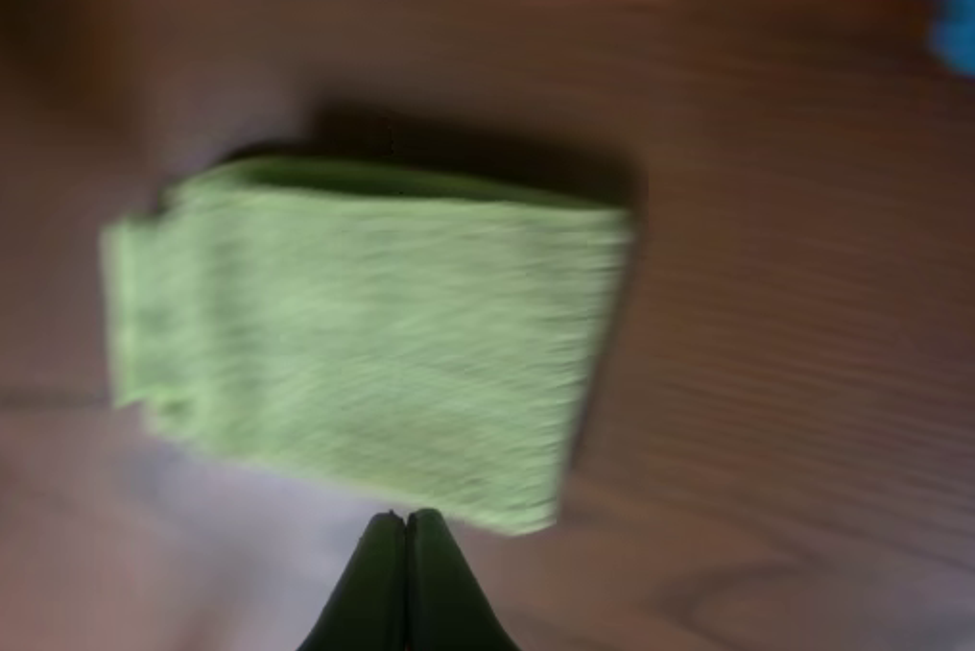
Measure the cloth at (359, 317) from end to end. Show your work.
Actual span ~ 18.0 cm
Opposite edges: (106, 250), (588, 378)
Span in pixels = sqrt((588 - 106)**2 + (378 - 250)**2) = 499 px
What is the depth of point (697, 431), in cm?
23.0
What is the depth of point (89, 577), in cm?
30.8
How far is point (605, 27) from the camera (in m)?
0.192
